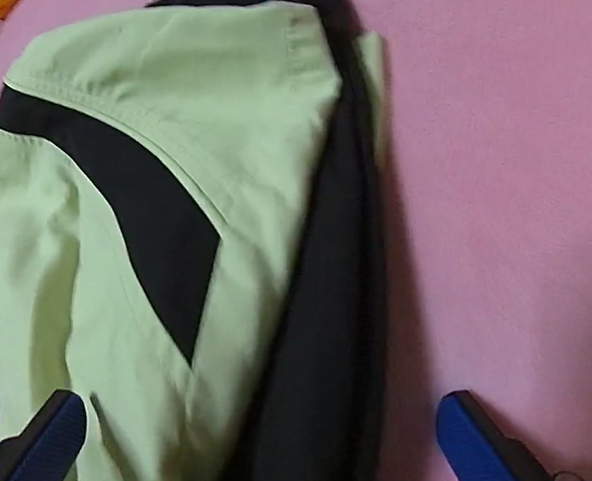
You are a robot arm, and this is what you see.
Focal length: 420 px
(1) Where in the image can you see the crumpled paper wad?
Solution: Not in view
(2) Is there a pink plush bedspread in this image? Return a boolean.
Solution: True
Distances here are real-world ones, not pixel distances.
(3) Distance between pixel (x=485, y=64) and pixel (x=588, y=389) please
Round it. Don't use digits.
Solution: Four inches
